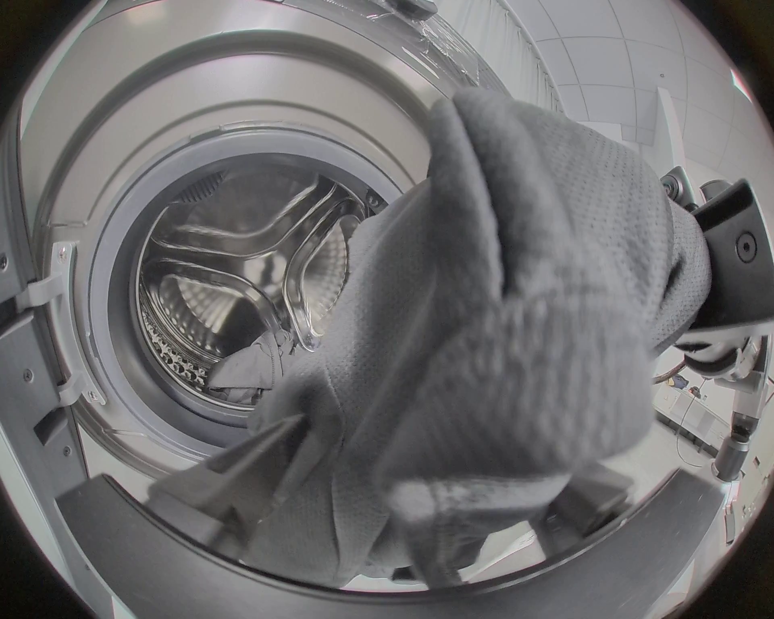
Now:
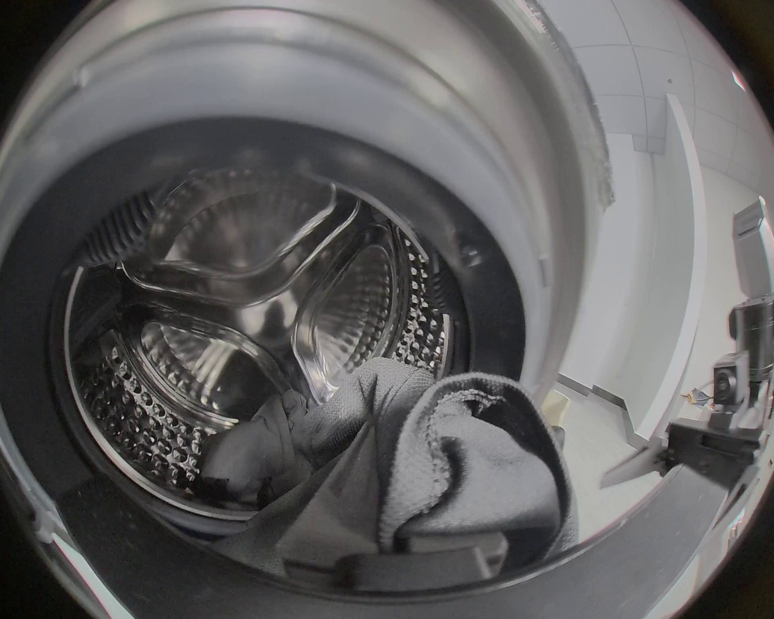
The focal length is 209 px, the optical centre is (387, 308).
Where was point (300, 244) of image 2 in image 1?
[289, 214]
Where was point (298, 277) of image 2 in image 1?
[287, 240]
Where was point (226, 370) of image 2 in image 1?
[229, 317]
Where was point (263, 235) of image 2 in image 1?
[261, 207]
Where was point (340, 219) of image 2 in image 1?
[321, 195]
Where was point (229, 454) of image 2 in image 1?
[231, 369]
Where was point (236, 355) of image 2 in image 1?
[239, 303]
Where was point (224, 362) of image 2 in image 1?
[229, 309]
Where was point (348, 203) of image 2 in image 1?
[327, 184]
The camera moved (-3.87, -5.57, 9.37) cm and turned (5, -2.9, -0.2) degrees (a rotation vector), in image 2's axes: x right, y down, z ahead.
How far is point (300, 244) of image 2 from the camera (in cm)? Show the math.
Same point in image 1: (289, 214)
Lens distortion: too large to triangulate
Estimated depth ≈ 29.6 cm
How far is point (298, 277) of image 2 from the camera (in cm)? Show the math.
Same point in image 1: (287, 240)
Lens distortion: too large to triangulate
Estimated depth ≈ 30.0 cm
